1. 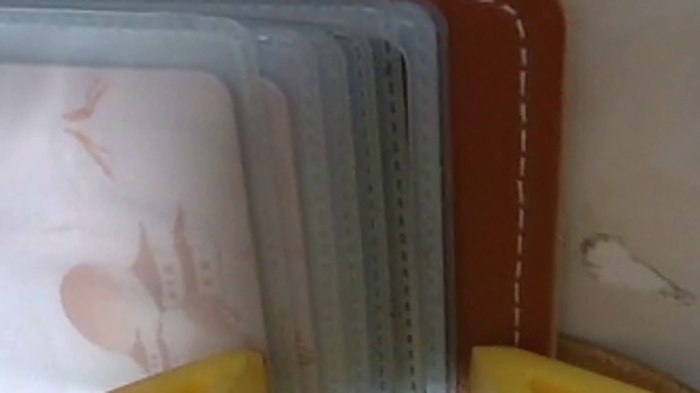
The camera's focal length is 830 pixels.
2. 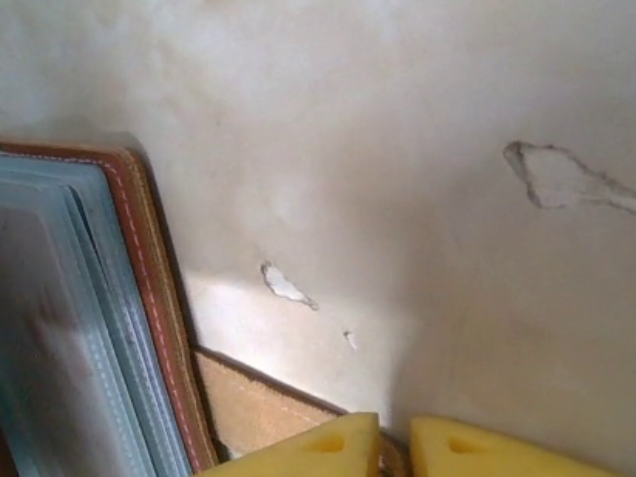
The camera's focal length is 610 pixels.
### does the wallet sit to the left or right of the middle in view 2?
left

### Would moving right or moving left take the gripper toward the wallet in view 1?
right

